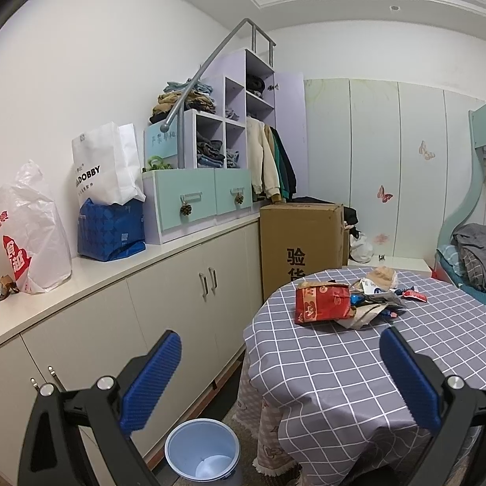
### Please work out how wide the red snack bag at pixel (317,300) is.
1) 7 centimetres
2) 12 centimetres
1

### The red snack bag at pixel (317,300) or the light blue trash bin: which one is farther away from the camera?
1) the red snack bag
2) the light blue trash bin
2

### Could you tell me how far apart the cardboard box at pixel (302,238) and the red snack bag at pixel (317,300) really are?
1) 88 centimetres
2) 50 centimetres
1

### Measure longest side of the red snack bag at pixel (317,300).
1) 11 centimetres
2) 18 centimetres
1

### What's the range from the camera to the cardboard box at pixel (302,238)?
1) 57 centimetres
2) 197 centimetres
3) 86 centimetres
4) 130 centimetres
4

